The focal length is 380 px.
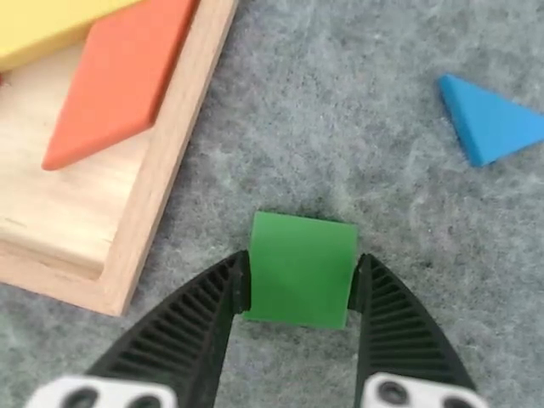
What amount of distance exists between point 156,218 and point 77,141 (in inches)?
1.39

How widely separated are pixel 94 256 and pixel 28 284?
2.2 cm

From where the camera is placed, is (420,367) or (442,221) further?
(442,221)

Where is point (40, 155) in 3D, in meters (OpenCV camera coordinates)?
(-0.078, -0.015, 0.133)

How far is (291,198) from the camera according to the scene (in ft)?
0.459

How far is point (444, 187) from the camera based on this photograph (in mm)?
143

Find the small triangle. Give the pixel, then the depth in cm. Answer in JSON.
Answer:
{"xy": [493, 127], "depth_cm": 13.6}

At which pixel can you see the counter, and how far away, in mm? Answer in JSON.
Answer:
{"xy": [357, 110], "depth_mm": 141}

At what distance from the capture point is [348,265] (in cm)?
13.0

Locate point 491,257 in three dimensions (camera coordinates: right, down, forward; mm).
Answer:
(84, 22, 145)

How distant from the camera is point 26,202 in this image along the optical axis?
0.133 meters

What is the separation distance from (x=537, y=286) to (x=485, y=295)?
0.070ft

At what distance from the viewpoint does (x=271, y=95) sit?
13.9cm

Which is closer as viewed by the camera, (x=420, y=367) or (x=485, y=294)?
(x=420, y=367)

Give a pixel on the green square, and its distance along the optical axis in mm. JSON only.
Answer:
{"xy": [303, 268], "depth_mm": 129}

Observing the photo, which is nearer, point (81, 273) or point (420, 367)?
point (420, 367)

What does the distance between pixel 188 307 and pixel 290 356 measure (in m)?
0.057

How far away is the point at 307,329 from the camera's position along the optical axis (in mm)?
139

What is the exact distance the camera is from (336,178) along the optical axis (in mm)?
141

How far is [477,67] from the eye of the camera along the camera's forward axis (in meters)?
0.144
